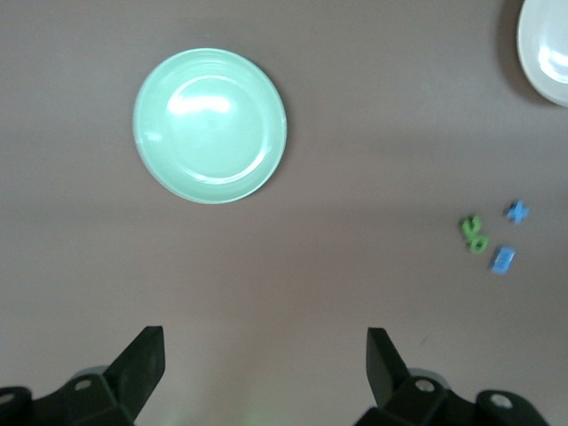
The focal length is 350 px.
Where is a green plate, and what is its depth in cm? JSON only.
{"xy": [209, 125], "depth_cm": 47.1}
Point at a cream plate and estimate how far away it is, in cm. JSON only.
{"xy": [549, 44], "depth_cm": 43.5}
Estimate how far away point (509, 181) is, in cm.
49.7
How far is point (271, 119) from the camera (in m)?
0.459
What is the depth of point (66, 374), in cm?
60.0
